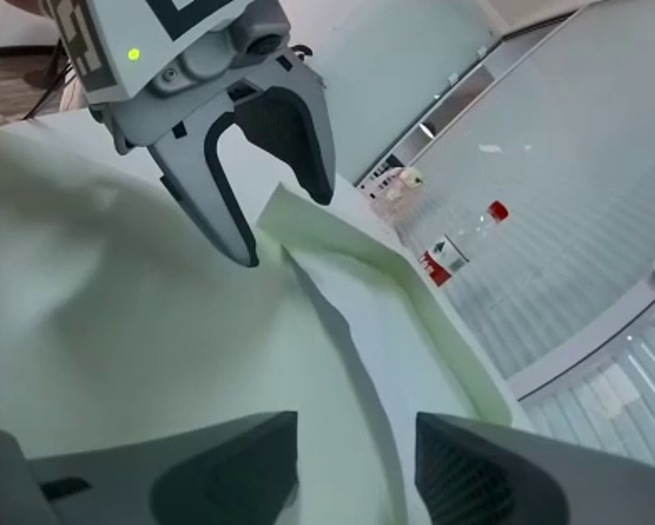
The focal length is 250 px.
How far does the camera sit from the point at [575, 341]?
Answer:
21.4 centimeters
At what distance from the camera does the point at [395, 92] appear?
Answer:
163.0 centimeters
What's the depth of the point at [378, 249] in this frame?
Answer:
30.4 centimeters
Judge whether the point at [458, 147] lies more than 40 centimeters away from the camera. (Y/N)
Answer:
Y
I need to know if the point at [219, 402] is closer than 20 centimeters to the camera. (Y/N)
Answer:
Y
